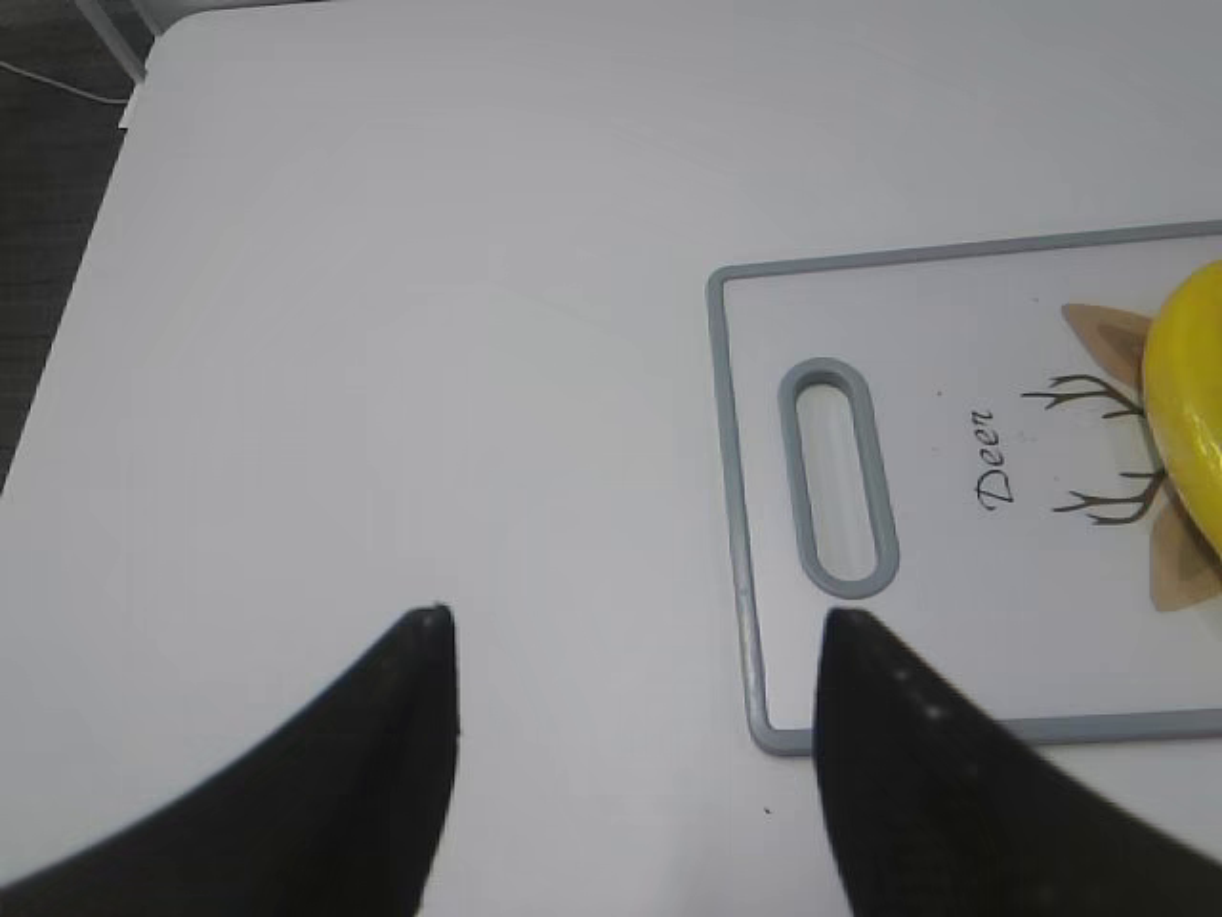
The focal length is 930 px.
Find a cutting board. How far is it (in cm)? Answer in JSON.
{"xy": [944, 467], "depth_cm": 40.4}
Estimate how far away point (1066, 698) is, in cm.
35.8
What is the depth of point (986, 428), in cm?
41.0
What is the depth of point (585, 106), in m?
0.530
